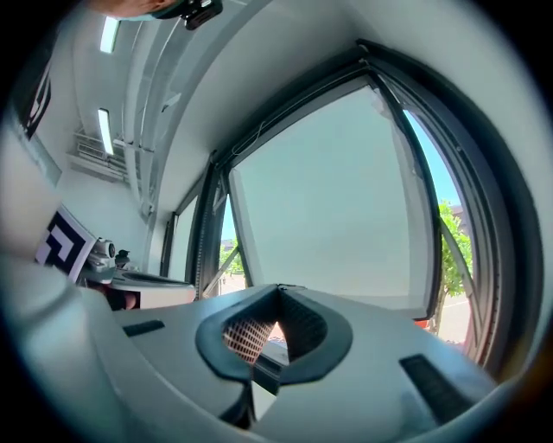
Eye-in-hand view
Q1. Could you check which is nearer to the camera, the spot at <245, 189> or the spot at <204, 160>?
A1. the spot at <245, 189>

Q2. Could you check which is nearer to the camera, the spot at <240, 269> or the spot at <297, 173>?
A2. the spot at <297, 173>

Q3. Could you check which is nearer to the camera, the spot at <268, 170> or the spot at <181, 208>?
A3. the spot at <268, 170>

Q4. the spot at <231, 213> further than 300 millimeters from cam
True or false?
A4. true

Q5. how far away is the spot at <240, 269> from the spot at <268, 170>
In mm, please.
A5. about 536 millimeters

